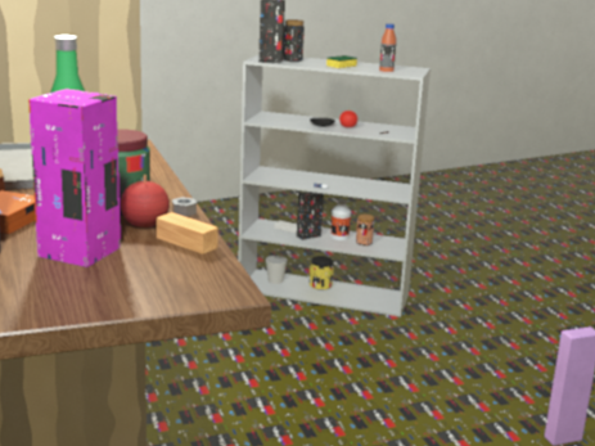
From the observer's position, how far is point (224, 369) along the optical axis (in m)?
2.638

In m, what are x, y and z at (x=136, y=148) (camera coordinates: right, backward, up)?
(-0.221, -1.165, 0.103)

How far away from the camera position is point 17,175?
1332 millimetres

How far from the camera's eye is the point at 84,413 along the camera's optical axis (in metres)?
1.908

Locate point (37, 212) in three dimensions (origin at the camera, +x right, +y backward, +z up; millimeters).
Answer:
(-312, -1017, 12)

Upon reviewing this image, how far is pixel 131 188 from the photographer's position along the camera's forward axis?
1130 millimetres

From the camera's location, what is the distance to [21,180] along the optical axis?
127.7cm

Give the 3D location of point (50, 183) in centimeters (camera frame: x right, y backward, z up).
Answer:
(-29.0, -99.6, 4.7)

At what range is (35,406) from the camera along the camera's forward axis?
6.109 feet

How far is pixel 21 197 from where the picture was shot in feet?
3.814

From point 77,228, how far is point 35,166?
8.8cm

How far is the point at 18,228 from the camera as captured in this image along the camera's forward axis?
1.121m

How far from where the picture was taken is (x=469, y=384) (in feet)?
8.593
